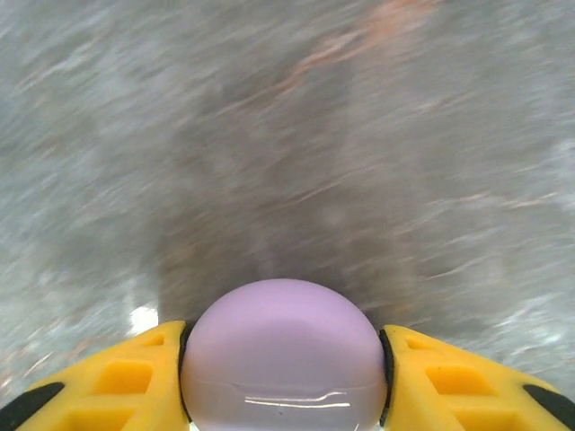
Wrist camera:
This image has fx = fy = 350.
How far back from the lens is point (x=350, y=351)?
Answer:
~2.9 in
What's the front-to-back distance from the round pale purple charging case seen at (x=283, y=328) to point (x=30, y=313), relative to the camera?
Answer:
~0.8 in
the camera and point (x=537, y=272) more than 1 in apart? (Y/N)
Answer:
Y
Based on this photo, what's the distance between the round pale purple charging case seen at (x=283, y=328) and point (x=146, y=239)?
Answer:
~1.6 in
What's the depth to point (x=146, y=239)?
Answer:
~3.5 in
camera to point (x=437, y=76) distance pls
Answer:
~3.1 in
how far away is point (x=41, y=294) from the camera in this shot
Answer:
~3.6 in
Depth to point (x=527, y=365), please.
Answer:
~4.0 in
